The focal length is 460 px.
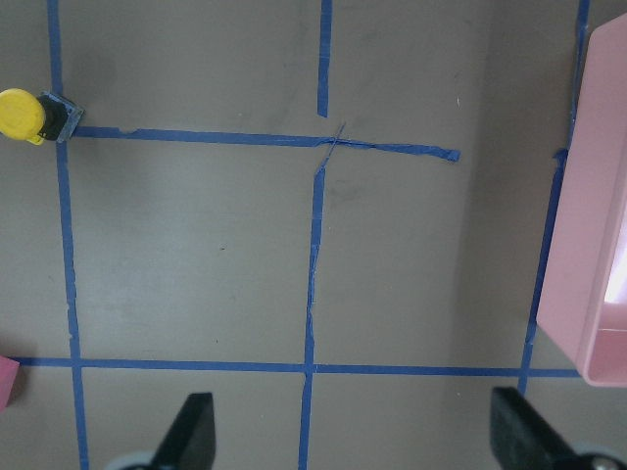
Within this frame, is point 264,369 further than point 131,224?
Yes

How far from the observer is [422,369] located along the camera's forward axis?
488 mm

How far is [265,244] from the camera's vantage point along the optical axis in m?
0.450

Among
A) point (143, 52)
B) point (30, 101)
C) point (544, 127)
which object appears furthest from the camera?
point (544, 127)

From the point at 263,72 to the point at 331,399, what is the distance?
34.0cm

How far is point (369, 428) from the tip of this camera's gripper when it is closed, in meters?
0.378

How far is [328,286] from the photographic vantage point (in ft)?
1.519

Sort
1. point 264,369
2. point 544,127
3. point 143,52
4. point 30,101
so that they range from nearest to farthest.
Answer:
point 30,101
point 143,52
point 544,127
point 264,369

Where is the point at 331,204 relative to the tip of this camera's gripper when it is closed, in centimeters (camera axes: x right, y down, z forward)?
(0.4, -8.9, 28.4)

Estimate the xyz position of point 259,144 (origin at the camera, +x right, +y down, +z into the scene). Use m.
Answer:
(-0.052, -0.087, 0.428)

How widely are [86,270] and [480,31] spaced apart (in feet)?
1.436

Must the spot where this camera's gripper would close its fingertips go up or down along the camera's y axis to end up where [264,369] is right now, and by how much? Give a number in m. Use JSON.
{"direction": "down", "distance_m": 0.083}

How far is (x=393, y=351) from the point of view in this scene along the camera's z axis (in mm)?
482

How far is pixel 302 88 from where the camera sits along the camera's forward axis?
0.418 meters

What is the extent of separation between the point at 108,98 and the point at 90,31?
0.058 metres

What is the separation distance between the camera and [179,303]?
0.461m

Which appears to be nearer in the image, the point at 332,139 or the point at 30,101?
the point at 30,101

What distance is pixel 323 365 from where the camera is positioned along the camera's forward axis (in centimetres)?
48.2

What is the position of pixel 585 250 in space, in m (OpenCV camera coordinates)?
(0.237, 0.012, 0.398)

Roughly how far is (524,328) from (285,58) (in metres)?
0.367

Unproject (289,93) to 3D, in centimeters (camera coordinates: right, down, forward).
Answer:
(-2.3, -13.2, 41.9)

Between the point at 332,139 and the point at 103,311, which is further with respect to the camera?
the point at 103,311

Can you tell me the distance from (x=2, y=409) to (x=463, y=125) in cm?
54.3

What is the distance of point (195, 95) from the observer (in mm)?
416

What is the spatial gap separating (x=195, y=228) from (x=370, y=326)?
0.205 meters

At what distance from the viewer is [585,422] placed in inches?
20.17

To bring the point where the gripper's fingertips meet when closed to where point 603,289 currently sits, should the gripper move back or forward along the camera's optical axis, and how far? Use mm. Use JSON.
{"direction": "forward", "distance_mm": 209}
